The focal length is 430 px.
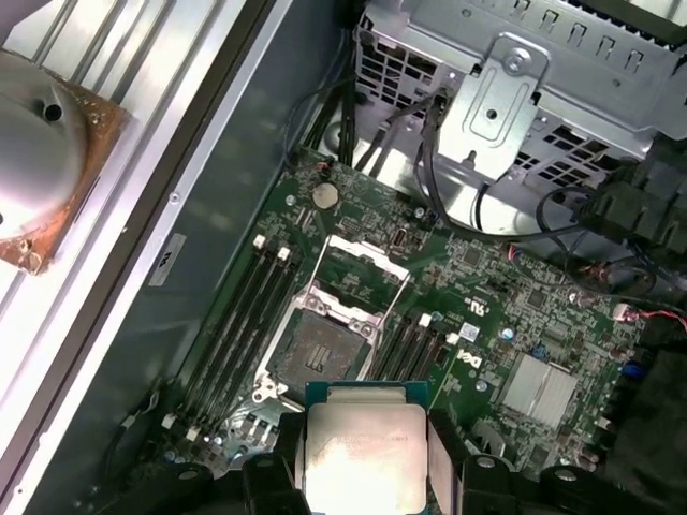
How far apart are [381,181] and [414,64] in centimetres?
9.7

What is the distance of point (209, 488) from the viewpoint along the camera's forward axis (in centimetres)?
10.2

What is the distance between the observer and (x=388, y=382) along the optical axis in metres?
0.165

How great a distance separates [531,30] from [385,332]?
0.222 meters

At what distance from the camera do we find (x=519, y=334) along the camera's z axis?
324mm

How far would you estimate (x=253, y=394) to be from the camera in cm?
32.2

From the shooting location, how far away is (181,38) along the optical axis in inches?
14.32

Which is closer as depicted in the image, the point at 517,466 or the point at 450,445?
the point at 450,445

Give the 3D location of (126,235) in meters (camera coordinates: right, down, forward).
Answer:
(-0.092, -0.011, 0.181)

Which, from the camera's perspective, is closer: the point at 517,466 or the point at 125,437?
the point at 125,437

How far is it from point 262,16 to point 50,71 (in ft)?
0.928

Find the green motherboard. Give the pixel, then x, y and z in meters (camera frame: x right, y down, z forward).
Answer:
[482,290], at (0.109, 0.022, 0.327)

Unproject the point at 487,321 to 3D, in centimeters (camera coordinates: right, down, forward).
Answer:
(11.2, 4.5, 32.6)

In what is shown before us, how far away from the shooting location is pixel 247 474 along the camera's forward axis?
0.101 metres

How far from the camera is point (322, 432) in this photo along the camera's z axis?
15.1 centimetres

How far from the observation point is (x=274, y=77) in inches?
8.72

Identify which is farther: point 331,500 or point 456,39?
point 456,39

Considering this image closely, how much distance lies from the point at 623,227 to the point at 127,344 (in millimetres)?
293

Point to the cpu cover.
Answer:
(370, 255)
